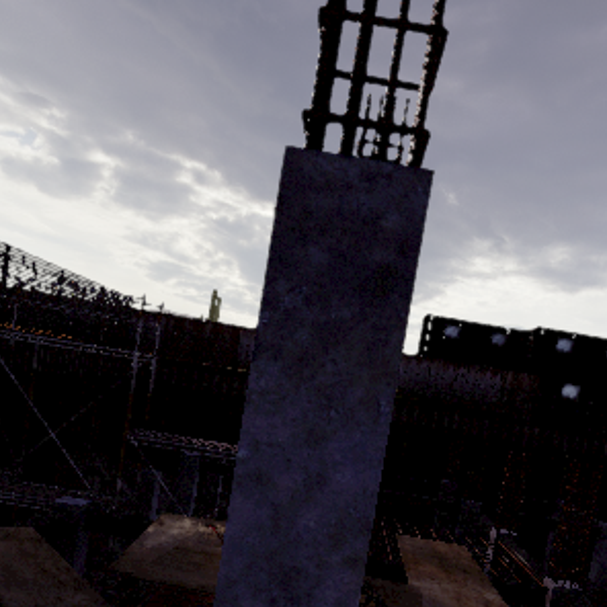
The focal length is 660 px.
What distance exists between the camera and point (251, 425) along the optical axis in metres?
2.68

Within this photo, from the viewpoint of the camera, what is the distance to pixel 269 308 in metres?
2.74

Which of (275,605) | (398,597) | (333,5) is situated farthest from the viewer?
(398,597)

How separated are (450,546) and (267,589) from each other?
13109mm

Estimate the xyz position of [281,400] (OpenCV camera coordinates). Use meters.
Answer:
(-0.09, 0.40, 2.69)

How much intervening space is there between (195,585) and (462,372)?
27.0 meters

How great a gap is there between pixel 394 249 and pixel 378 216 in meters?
0.15

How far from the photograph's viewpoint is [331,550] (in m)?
2.59

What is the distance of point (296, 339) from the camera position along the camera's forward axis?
2717 millimetres

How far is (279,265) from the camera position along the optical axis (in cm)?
276

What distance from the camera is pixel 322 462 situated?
2640 mm

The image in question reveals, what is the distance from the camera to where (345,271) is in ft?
8.99

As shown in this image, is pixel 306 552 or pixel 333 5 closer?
pixel 306 552

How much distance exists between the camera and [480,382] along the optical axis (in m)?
34.0

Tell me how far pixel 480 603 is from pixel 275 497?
9.21 m

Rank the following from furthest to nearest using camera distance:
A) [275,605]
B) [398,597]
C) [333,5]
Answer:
[398,597] > [333,5] > [275,605]

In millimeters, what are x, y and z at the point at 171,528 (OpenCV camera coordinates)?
(-2592, 4372, 12378)

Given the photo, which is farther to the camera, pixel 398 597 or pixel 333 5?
pixel 398 597

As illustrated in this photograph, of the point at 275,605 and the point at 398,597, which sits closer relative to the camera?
the point at 275,605

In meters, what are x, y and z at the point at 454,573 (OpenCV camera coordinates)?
(2.96, 5.25, 11.99)

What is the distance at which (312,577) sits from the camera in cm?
258

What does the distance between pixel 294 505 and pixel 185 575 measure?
7.71 meters

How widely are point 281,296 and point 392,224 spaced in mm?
531
